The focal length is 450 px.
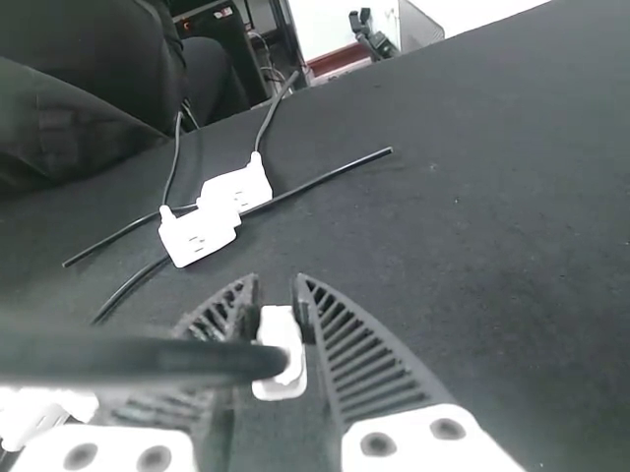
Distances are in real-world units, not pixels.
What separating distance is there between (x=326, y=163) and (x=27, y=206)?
1.006 feet

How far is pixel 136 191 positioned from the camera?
40.5 cm

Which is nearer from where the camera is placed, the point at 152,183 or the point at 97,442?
the point at 97,442

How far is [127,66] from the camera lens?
445 millimetres

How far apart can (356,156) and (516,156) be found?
0.11 m

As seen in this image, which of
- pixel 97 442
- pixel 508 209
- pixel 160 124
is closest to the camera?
pixel 97 442

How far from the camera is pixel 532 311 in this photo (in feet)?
0.77

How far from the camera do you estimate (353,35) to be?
1380 mm

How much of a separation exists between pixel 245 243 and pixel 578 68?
0.28m

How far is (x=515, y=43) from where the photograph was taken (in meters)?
0.38

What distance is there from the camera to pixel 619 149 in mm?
280

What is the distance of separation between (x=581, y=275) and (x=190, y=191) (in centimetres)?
29.1

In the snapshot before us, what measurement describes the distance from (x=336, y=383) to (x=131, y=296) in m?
0.27

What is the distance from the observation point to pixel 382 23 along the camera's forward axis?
127.7cm

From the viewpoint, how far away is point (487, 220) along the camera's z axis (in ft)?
0.91

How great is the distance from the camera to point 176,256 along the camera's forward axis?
0.31 m

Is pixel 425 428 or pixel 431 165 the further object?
pixel 431 165

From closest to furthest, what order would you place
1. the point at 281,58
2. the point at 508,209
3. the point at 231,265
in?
the point at 508,209
the point at 231,265
the point at 281,58

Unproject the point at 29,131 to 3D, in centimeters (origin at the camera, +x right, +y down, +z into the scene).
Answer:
(-23.2, -8.2, 37.2)

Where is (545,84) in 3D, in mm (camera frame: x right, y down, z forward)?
(178, -110, 338)

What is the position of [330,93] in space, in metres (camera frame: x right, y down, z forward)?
(0.020, -0.126, 0.415)

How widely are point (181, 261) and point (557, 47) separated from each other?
1.110ft

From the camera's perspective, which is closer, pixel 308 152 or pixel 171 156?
pixel 308 152
